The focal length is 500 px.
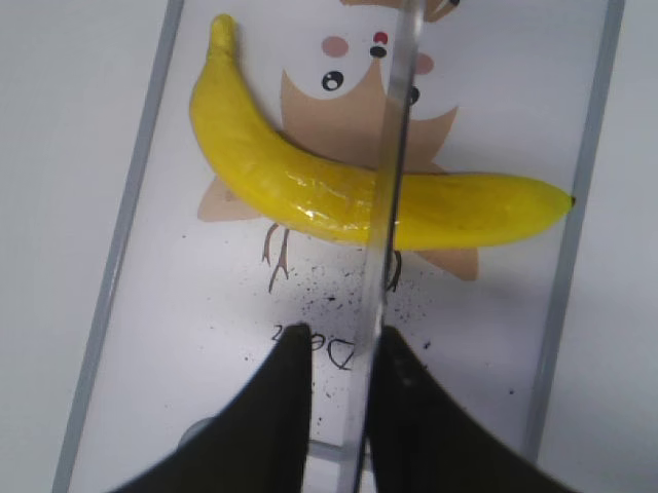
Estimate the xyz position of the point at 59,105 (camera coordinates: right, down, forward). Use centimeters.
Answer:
(-14.0, -6.4, 26.1)

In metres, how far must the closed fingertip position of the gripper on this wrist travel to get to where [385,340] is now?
0.017

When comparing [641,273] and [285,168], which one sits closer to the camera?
[285,168]

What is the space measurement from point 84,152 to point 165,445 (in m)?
0.152

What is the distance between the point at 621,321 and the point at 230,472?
24.1 cm

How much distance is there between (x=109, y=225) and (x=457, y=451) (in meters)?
0.228

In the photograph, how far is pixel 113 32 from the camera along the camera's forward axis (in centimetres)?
26.1

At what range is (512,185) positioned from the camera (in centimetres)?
21.7

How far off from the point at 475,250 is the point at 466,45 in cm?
10.1

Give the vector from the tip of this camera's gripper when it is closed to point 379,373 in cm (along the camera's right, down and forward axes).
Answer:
(0.7, -0.4, -1.9)

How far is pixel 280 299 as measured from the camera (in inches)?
9.77

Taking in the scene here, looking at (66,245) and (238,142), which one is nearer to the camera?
(238,142)

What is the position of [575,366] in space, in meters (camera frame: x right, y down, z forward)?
(0.119, 0.066, 0.249)

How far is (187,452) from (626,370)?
24.4 cm

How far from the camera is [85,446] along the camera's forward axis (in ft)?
0.819

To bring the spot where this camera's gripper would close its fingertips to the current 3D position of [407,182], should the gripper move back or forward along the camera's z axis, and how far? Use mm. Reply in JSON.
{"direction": "forward", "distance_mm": 96}

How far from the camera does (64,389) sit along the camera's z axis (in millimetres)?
254

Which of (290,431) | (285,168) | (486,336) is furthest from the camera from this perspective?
(486,336)

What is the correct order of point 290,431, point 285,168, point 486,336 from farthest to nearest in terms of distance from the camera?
point 486,336 > point 285,168 > point 290,431

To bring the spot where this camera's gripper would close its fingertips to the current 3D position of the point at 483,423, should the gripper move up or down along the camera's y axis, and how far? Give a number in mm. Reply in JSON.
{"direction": "down", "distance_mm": 60}

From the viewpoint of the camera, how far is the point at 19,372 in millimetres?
257

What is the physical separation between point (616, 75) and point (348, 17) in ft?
0.444

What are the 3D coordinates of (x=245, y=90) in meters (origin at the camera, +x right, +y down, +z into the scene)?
(-0.039, -0.063, 0.229)

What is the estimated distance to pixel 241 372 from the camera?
0.248m

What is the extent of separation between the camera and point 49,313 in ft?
0.845

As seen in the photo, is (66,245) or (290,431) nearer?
(290,431)

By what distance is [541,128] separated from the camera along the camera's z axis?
249 millimetres
